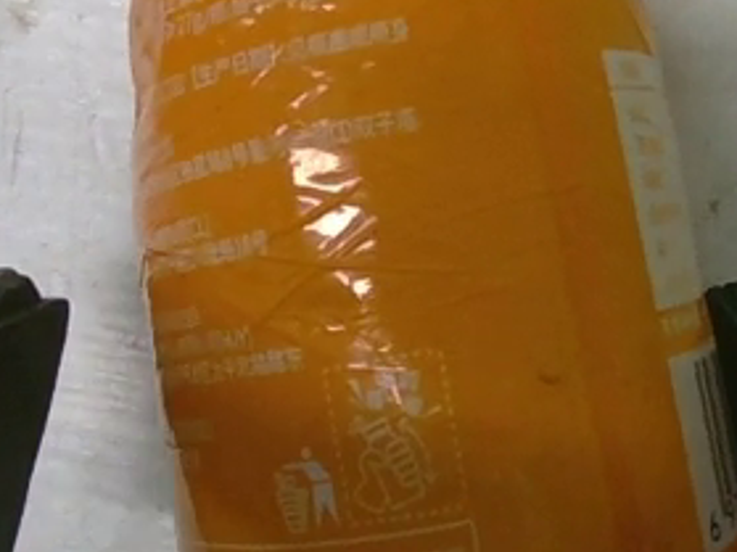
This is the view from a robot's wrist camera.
the spot at x=93, y=386 compared to the spot at x=540, y=112, nearer:
The spot at x=540, y=112.
the spot at x=62, y=33 farther than the spot at x=394, y=540 by:
6.5 cm.
the spot at x=416, y=302 depth value:
10.3 cm.
sensor-to-spot at x=246, y=379 distance:
10.9 cm.
